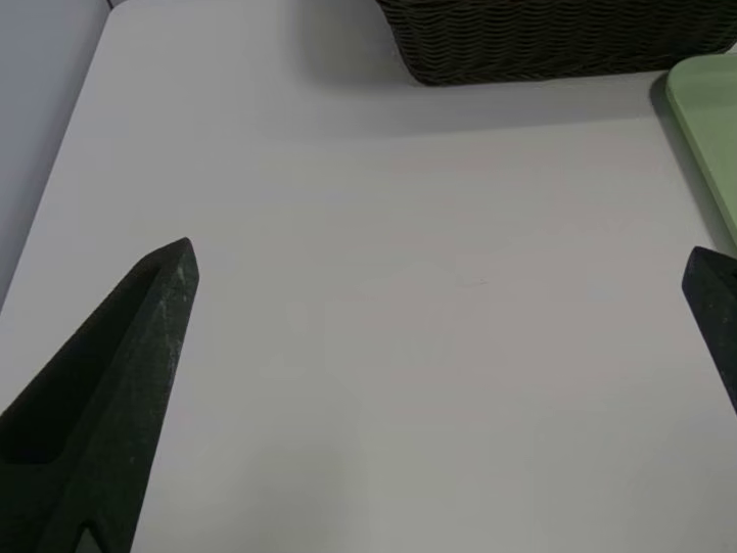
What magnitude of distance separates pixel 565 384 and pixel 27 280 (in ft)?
1.05

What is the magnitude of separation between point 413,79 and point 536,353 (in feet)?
0.79

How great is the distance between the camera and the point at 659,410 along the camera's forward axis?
1.037 feet

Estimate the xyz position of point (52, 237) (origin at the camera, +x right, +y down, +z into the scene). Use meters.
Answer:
(-0.200, -0.025, 0.422)

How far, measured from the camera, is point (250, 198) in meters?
0.43

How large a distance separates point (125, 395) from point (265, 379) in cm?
26.3

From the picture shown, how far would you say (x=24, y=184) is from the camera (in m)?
0.45

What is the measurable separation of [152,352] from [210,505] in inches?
9.21

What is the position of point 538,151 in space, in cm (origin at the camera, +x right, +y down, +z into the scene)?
(11.1, -8.2, 42.9)

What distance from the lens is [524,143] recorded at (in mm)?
435

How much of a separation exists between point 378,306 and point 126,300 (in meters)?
0.27

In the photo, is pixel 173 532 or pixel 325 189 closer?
pixel 173 532

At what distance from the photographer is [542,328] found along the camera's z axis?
0.35 m

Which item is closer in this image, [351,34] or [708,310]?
[708,310]

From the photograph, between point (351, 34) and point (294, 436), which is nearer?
point (294, 436)

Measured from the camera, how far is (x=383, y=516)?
0.981ft

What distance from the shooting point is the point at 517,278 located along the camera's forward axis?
1.216 ft

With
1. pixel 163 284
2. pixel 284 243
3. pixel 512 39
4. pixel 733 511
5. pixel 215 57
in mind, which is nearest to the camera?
pixel 163 284

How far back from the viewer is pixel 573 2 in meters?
0.40

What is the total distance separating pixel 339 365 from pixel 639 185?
0.713 feet

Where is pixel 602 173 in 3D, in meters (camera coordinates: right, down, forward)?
(0.148, -0.065, 0.412)

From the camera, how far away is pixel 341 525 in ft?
0.98

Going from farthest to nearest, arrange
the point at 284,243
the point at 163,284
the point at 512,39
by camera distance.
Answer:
the point at 512,39 → the point at 284,243 → the point at 163,284
